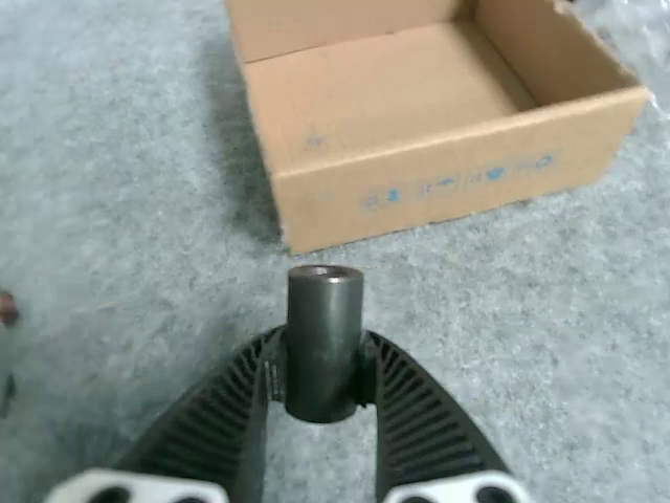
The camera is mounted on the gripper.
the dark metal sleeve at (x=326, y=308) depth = 11.5 centimetres.
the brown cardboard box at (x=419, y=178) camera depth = 18.7 centimetres.
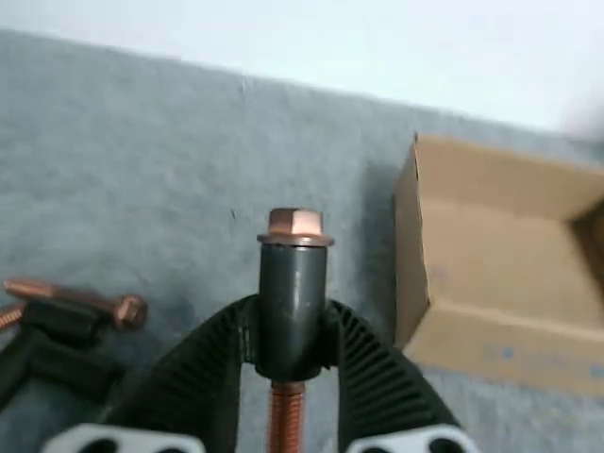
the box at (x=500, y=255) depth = 29.0 centimetres.
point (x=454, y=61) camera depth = 41.0 centimetres.
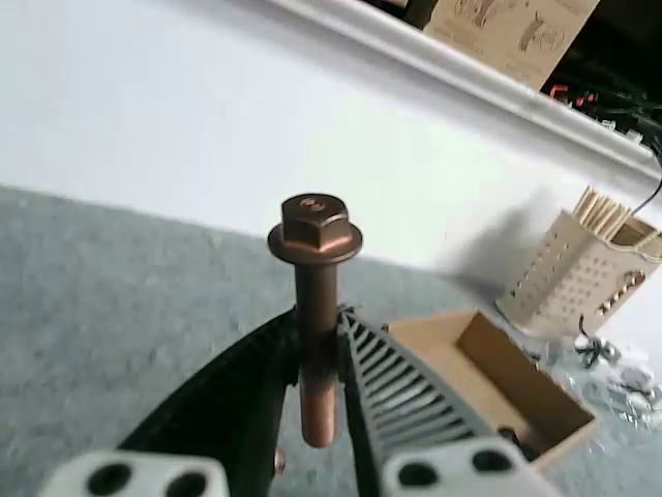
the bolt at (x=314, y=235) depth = 10.7 centimetres.
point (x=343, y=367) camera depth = 11.5 centimetres.
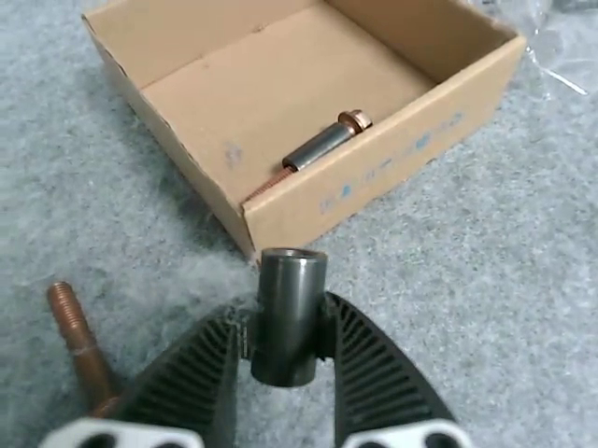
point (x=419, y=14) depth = 23.2 centimetres.
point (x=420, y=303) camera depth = 17.8 centimetres.
